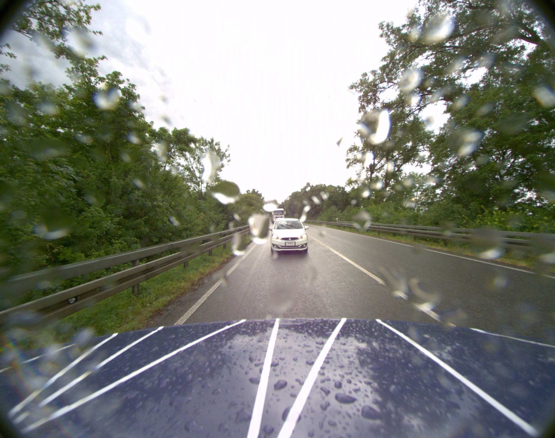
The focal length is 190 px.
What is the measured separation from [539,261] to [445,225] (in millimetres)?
4682

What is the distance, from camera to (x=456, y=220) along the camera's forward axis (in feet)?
34.6

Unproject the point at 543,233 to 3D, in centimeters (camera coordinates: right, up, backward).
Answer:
(919, -44, -676)

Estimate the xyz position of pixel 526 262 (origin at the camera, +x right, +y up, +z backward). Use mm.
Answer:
(8055, -1355, -6327)

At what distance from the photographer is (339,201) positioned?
38.9 meters

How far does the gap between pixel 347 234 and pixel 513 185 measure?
31.7 feet

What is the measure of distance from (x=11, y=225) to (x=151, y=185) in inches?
222

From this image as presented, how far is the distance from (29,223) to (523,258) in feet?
43.6

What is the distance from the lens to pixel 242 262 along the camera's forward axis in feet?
24.1

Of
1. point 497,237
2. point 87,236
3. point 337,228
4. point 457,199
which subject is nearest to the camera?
point 87,236

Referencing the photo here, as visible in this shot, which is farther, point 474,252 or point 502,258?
point 474,252

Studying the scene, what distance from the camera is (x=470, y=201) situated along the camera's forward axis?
10.1 meters

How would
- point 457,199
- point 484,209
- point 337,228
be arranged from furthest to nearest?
point 337,228 → point 457,199 → point 484,209

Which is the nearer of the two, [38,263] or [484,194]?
[38,263]

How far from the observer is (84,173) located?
6111 mm

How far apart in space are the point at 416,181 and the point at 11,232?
48174 mm

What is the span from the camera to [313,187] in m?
52.0

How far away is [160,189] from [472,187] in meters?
15.5

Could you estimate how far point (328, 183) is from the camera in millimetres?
50396

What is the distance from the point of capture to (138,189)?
7697mm

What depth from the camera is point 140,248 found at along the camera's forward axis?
7.32 meters

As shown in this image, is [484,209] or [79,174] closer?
[79,174]

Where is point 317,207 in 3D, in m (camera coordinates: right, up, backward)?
(11.67, 4.12, -59.03)
